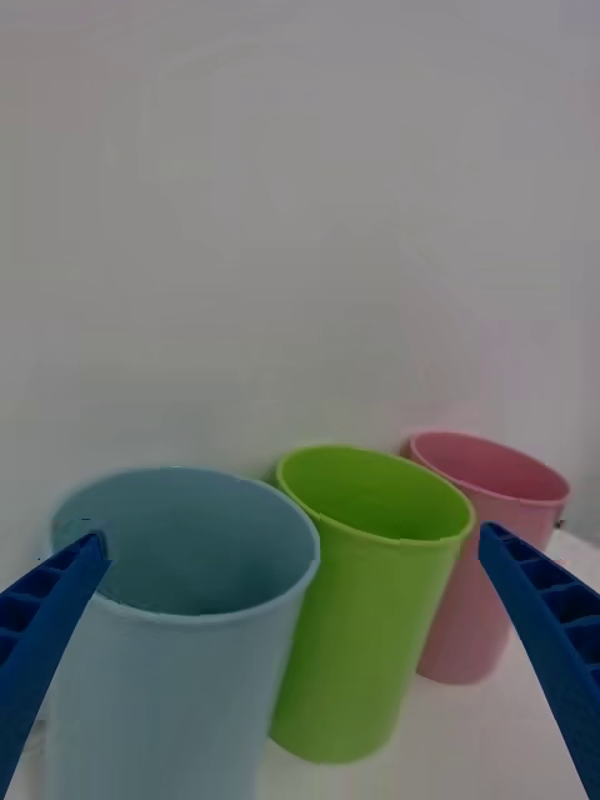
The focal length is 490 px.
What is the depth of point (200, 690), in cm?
25.4
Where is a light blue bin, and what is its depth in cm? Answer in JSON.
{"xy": [181, 663], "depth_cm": 24.2}
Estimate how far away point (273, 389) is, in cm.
41.7
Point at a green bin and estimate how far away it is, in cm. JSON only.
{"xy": [388, 545], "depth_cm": 33.6}
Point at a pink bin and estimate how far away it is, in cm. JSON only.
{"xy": [469, 631], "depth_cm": 48.8}
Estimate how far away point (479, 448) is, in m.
0.583
